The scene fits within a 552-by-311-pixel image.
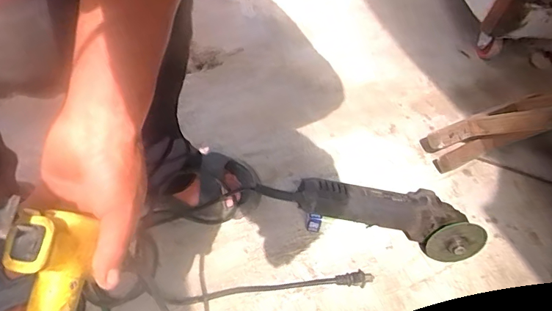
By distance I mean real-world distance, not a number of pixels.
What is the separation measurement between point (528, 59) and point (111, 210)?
1077 millimetres

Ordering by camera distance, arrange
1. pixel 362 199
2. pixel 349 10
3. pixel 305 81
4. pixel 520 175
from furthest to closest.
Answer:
pixel 349 10 → pixel 305 81 → pixel 520 175 → pixel 362 199

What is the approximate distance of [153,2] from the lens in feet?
1.02

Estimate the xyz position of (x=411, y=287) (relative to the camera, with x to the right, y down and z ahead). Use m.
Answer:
(0.211, 0.205, 0.672)

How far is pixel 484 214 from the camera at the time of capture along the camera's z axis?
2.495 feet

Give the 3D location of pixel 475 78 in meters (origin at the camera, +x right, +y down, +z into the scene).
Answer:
(0.466, -0.181, 1.011)

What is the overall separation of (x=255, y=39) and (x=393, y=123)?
38.6 centimetres

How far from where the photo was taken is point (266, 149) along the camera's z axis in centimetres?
82.0

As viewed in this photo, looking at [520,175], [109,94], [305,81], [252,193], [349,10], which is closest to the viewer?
[109,94]

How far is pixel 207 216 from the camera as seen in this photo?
71.9 centimetres

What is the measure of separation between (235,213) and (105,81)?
1.415ft

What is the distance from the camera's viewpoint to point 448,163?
78.3 centimetres

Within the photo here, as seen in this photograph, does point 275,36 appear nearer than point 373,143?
No

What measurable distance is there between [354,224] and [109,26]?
0.53 m

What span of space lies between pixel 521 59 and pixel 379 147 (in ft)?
1.69

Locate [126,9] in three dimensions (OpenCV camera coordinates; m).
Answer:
(-0.107, -0.104, 0.309)

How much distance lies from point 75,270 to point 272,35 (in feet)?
2.63

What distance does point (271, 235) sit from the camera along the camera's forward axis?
0.72 meters

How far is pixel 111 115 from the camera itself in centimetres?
32.3

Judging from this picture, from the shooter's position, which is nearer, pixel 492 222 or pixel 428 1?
pixel 492 222

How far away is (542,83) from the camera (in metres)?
0.99

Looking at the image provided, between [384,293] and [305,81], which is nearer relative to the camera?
[384,293]

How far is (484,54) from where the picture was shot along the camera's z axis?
1.03 m
